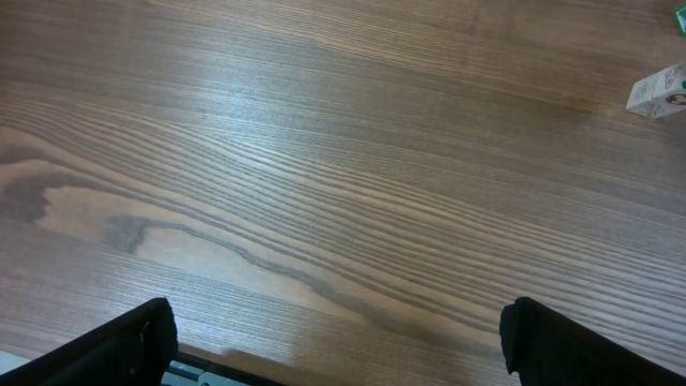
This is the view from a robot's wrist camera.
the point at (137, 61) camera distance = 39.2 centimeters
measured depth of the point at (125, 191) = 38.6 centimeters
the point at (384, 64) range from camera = 37.0 centimeters
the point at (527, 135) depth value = 35.4 centimeters
